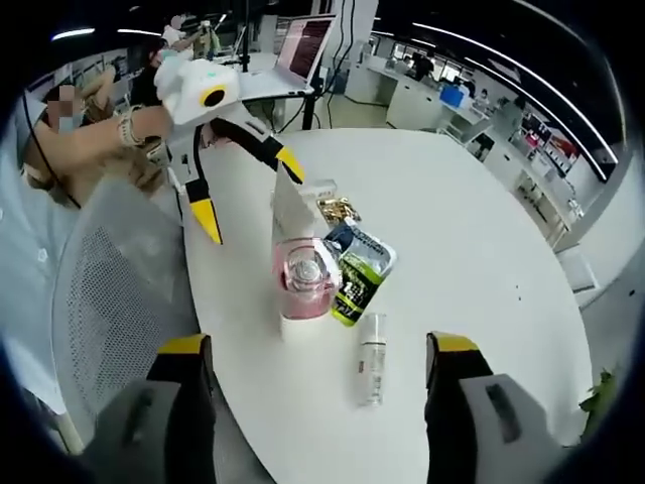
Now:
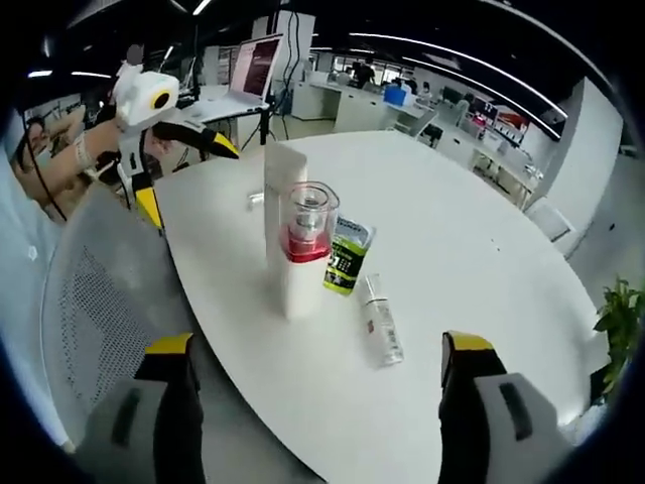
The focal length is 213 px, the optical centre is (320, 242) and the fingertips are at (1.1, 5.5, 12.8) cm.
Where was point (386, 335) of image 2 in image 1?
[372, 381]
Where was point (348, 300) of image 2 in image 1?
[348, 332]
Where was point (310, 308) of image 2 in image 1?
[308, 337]
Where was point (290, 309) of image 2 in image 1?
[287, 335]
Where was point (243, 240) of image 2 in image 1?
[261, 243]
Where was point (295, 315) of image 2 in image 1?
[292, 339]
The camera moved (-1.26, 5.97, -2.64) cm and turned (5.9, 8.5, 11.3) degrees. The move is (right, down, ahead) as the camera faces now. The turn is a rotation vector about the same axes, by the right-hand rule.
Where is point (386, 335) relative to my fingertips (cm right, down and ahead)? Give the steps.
Same point in image 1: (372, 381)
Lens distortion: too large to triangulate
Depth: about 21.7 cm
Right of the camera: about 7.5 cm
Down from the camera: about 10.6 cm
From the fingertips = (right, down, depth) - fingertips = (7.5, 10.6, 21.7) - (1.1, 5.5, 12.8) = (6.4, 5.1, 8.9) cm
If I closed now, would that point be between the fingertips? no
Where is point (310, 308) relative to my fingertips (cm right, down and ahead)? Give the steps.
Same point in image 1: (308, 337)
Lens distortion: too large to triangulate
Depth: about 24.1 cm
Right of the camera: about -1.1 cm
Down from the camera: about 7.7 cm
From the fingertips = (right, down, depth) - fingertips = (-1.1, 7.7, 24.1) - (1.1, 5.5, 12.8) = (-2.2, 2.2, 11.3) cm
If I closed now, would that point be between the fingertips? no
